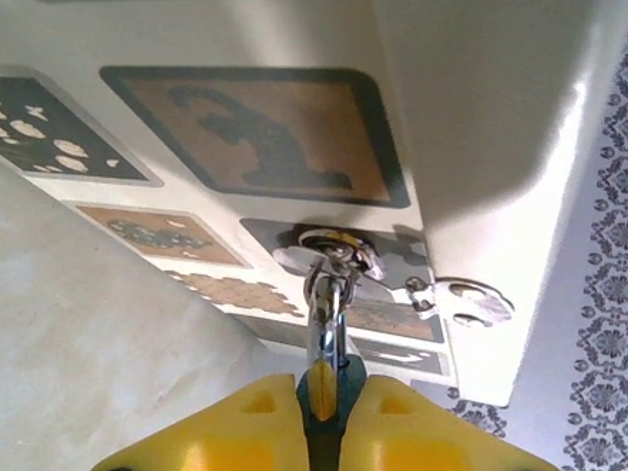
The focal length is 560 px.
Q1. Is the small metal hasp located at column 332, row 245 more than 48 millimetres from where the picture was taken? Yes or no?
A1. Yes

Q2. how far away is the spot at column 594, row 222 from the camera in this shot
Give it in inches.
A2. Around 24.4 inches

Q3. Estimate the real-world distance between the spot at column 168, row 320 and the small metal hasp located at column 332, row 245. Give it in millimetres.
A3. Around 78 millimetres

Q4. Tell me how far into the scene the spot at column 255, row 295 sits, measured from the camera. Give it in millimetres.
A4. Around 135 millimetres

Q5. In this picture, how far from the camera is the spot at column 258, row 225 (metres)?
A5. Around 0.090 metres

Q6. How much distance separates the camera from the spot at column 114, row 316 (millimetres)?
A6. Around 127 millimetres

